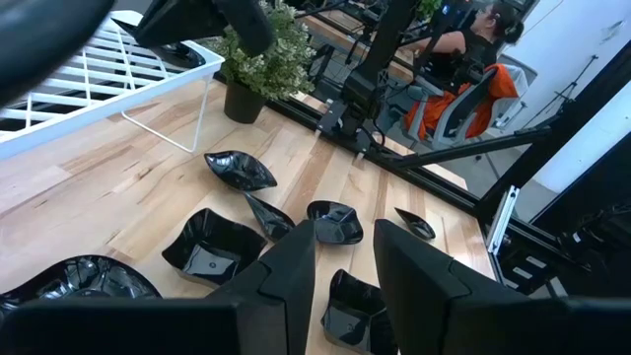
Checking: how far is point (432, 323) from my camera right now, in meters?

0.066 m

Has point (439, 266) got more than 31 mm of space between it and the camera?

Yep

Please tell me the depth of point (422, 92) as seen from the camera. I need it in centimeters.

210.4 cm

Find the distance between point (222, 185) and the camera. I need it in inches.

18.3 in

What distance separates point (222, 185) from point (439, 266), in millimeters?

428 mm

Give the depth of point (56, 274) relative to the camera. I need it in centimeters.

25.9 cm

